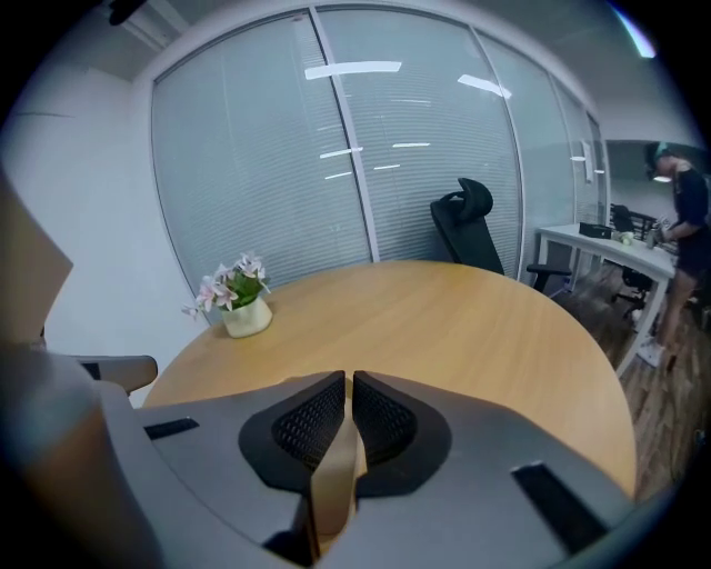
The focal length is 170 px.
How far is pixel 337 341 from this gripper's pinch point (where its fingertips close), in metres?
0.205

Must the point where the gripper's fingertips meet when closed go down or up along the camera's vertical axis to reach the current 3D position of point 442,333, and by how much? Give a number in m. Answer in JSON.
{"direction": "down", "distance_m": 0.024}

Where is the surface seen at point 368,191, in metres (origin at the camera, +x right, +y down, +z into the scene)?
(0.062, -0.435, 0.690)

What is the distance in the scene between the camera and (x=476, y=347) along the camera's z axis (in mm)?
215

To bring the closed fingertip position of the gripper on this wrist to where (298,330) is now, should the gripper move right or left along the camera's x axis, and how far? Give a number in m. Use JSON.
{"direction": "left", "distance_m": 0.121}

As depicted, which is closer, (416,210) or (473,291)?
(473,291)

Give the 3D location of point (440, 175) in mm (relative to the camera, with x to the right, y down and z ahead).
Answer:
(421, -557, 678)

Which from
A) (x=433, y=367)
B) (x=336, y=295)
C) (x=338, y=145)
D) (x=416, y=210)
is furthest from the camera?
(x=416, y=210)

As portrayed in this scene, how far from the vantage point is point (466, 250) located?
1.833 ft

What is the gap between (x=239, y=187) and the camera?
611mm

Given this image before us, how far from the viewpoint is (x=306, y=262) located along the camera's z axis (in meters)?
0.791

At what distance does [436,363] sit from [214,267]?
3.376 feet

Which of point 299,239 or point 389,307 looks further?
point 299,239

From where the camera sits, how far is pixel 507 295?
30.3 cm

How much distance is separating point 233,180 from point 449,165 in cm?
103.5

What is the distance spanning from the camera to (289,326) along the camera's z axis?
389mm

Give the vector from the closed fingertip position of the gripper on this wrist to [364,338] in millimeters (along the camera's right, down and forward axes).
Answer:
(26, 38, 191)

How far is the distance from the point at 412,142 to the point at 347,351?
896mm

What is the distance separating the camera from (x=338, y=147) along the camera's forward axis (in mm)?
599

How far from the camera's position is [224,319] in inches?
14.36

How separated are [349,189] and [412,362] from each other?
72.3cm

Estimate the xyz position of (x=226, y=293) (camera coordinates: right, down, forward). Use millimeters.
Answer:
(-277, 12, 311)

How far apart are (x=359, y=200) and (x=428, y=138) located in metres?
0.468

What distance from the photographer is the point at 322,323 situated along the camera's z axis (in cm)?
37.1

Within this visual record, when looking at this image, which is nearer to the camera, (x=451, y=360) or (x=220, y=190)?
(x=451, y=360)

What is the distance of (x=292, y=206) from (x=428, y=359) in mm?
763

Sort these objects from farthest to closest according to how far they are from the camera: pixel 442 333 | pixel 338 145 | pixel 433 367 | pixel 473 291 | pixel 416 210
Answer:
pixel 416 210 > pixel 338 145 > pixel 473 291 > pixel 442 333 > pixel 433 367
